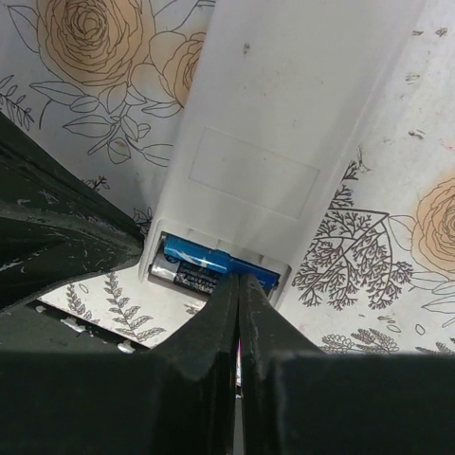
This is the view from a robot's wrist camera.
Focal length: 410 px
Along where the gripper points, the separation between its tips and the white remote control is two centimetres.
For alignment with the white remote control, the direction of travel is right.
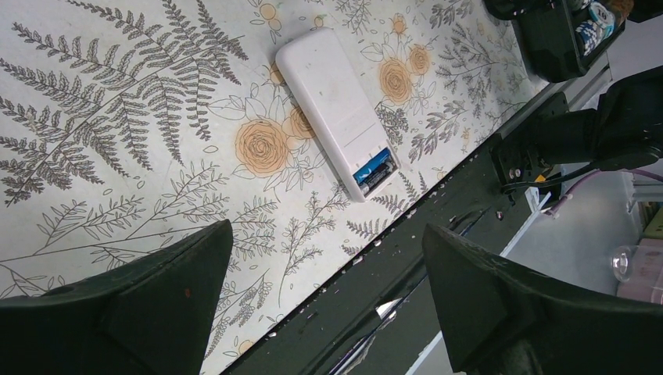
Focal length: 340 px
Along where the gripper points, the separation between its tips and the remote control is thirteen centimetres.
